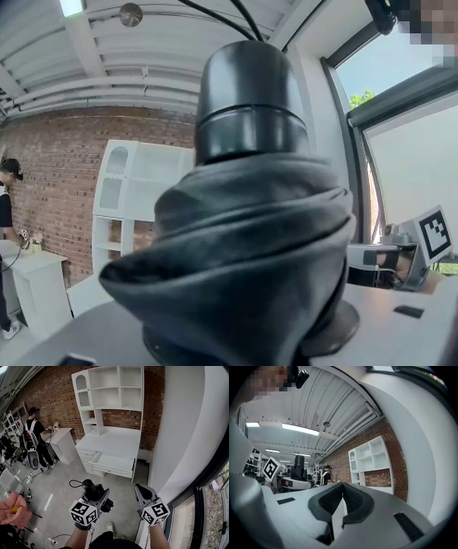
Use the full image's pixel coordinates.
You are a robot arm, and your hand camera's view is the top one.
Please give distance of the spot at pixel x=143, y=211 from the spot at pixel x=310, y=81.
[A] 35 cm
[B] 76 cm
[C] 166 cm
[C] 166 cm
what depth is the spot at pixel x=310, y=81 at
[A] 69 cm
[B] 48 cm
[A] 69 cm
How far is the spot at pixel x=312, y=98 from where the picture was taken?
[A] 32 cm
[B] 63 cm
[B] 63 cm
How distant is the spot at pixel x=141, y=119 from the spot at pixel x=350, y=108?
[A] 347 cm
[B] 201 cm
[B] 201 cm
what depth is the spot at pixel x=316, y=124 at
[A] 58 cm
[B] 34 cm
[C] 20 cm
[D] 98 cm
[A] 58 cm
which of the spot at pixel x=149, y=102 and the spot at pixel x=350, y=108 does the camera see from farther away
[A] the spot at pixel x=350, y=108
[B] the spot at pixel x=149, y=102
[B] the spot at pixel x=149, y=102
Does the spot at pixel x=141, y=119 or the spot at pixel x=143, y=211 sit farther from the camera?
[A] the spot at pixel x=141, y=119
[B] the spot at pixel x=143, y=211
[A] the spot at pixel x=141, y=119
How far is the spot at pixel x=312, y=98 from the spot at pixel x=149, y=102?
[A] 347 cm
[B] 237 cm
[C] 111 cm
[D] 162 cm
[D] 162 cm
